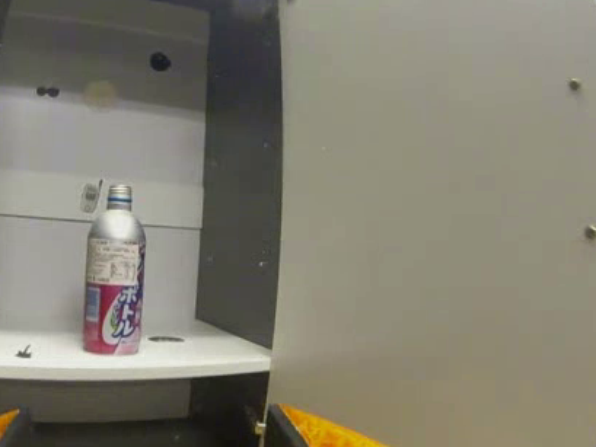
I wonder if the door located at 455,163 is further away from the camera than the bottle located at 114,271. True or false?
false
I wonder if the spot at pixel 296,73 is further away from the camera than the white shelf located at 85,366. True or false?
true
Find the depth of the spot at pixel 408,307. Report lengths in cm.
36 cm
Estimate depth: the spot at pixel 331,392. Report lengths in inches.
16 in
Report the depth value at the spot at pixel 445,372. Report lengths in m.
0.32 m
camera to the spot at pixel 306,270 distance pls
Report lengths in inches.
18 in
